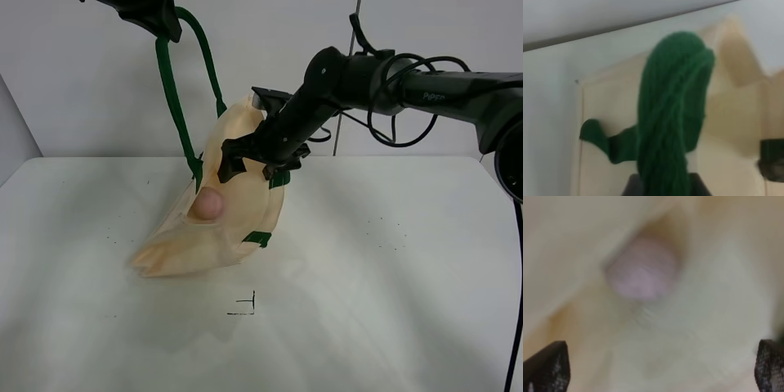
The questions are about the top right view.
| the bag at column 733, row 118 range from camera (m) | 0.492 |
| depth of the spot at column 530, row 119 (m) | 0.510 |
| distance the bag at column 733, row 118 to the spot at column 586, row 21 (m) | 0.247 |
